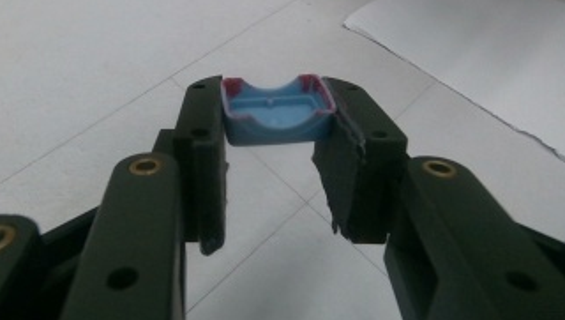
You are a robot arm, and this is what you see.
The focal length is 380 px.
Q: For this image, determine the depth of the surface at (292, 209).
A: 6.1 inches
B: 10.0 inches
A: A: 6.1 inches
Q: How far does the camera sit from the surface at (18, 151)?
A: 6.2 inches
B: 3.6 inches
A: A: 6.2 inches
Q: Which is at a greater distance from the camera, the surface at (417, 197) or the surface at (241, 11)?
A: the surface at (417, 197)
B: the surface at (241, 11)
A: B: the surface at (241, 11)
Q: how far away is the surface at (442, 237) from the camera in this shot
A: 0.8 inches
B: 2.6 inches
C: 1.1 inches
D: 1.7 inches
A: B: 2.6 inches
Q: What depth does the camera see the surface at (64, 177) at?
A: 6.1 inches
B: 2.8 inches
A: A: 6.1 inches
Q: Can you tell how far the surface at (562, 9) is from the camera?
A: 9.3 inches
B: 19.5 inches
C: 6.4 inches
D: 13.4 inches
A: A: 9.3 inches
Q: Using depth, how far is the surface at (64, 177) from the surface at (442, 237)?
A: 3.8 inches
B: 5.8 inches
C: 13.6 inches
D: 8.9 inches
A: B: 5.8 inches
